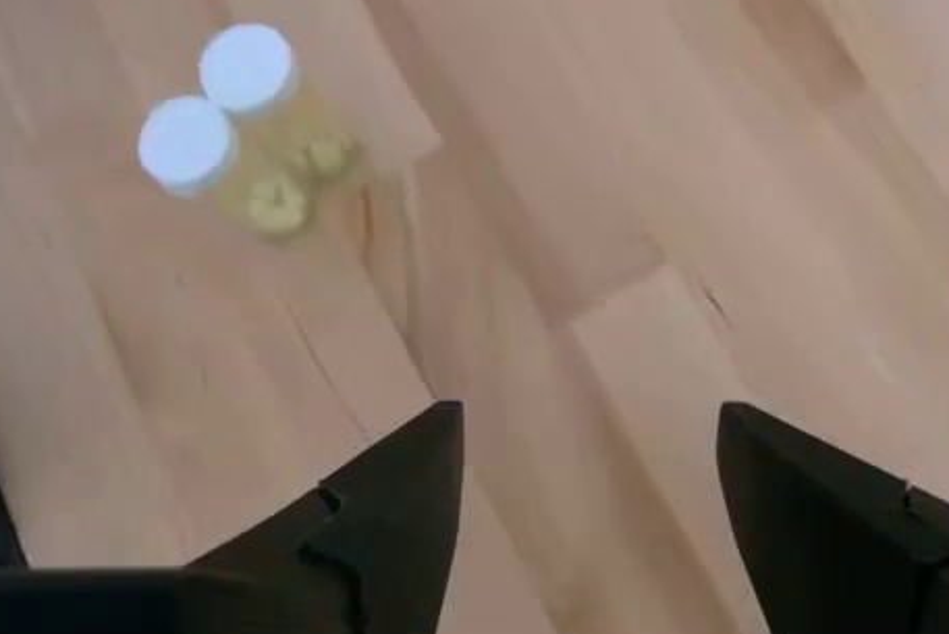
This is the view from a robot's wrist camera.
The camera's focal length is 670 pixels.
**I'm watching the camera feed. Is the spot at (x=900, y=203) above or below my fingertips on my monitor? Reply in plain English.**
In the picture, the spot at (x=900, y=203) is above the fingertips.

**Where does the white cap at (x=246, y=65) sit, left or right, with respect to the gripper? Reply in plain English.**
To line up with the white cap at (x=246, y=65), the gripper must shift left.

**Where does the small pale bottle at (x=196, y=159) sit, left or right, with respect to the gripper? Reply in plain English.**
To line up with the small pale bottle at (x=196, y=159), the gripper must shift left.

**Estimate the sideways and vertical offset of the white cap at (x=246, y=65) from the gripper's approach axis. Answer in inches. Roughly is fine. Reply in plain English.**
To center the white cap at (x=246, y=65) on the tool axis, the gripper moves 4 inches to the left and 2 inches up.

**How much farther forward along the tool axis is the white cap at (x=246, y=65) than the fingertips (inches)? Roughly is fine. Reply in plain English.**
Along the gripper's pointing direction, the white cap at (x=246, y=65) lies ahead of the fingertips by 4 inches.

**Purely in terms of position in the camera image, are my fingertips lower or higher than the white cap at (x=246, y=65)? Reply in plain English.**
In the camera image, the fingertips appear lower than the white cap at (x=246, y=65).

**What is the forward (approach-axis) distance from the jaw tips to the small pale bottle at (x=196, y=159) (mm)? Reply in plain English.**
Measured along the approach axis, the fingertips are short of the small pale bottle at (x=196, y=159) by 90 millimetres.

